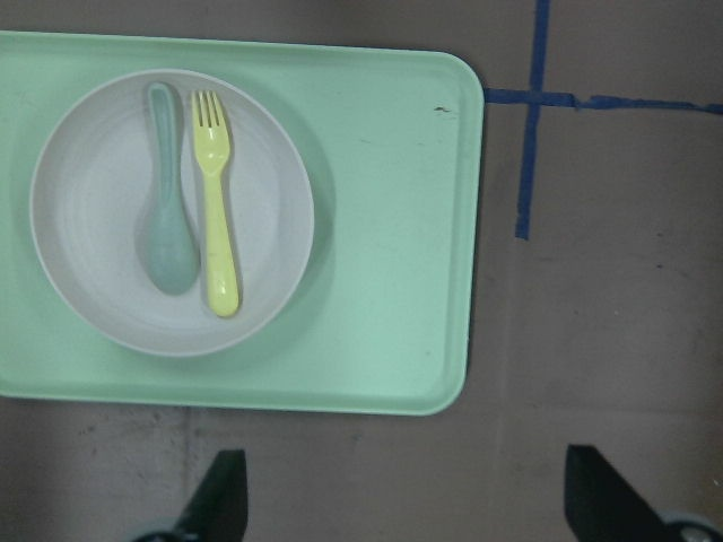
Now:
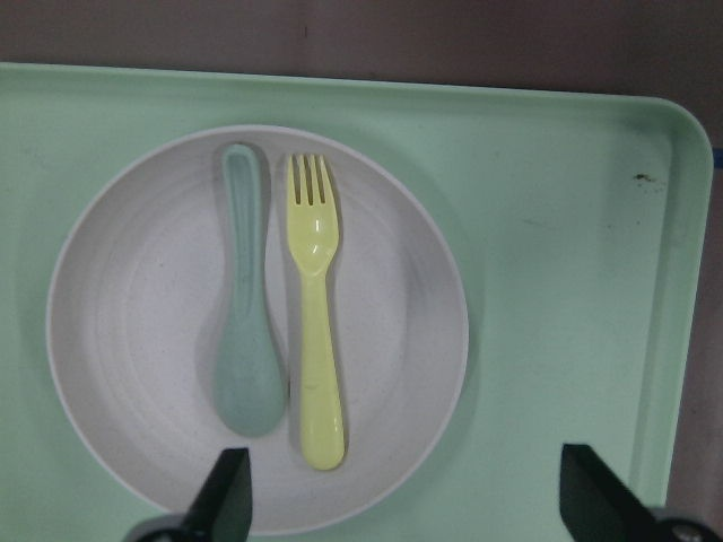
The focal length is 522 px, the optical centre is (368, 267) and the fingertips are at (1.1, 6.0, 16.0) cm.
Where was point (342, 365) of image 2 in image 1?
[236, 242]
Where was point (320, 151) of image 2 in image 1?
[214, 89]
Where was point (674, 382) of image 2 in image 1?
[468, 250]
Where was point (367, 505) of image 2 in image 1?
[249, 332]
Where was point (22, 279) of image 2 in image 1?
[14, 181]
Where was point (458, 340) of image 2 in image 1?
[309, 217]
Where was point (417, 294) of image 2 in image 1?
[286, 190]
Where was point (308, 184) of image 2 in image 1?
[207, 112]
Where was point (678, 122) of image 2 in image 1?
[460, 70]
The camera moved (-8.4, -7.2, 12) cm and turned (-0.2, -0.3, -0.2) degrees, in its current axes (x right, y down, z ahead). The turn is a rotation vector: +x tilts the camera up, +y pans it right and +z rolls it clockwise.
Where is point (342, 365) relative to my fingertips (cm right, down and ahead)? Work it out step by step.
Match in image 1: (236, 242)
Lens distortion: small
Without the rotation = (236, 242) rotated by (0.2, 0.3, 0.2) degrees = (239, 240)
Shift in y = 240 - 365 = -125 px
Pixels from centre = 240 - 267 = -27 px
Depth = (focal length * move down - pixels from centre * move ahead) / shift = (522 * (-7.2) - (-27) * 12) / (-125) = (-3758.4 - (-324)) / (-125) = -3434.4 / (-125) = 27.5 cm
Right of the camera = (x - centre x) * depth / focal length = (342 - 368) * 27.5 / 522 = -1.4 cm
Down from the camera = (y - centre y) * depth / focal length = (365 - 267) * 27.5 / 522 = 5.2 cm
Offset = (right, down, depth) - fingertips = (-1.4, 5.2, 27.5) - (1.1, 6.0, 16.0) = (-2.5, -0.8, 11.5) cm
Between the fingers? no
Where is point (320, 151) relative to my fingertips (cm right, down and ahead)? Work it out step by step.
Match in image 1: (214, 89)
Lens distortion: small
Without the rotation = (214, 89) rotated by (0.2, 0.3, 0.2) degrees = (217, 87)
Shift in x = 217 - 320 = -103 px
Pixels from centre = 217 - 368 = -151 px
Depth = (focal length * move right - pixels from centre * move ahead) / shift = (522 * (-8.4) - (-151) * 12) / (-103) = (-4384.8 - (-1812)) / (-103) = -2572.8 / (-103) = 25.0 cm
Right of the camera = (x - centre x) * depth / focal length = (320 - 368) * 25.0 / 522 = -2.3 cm
Down from the camera = (y - centre y) * depth / focal length = (151 - 267) * 25.0 / 522 = -5.6 cm
Offset = (right, down, depth) - fingertips = (-2.3, -5.6, 25.0) - (1.1, 6.0, 16.0) = (-3.4, -11.6, 9.0) cm
Between the fingers? no
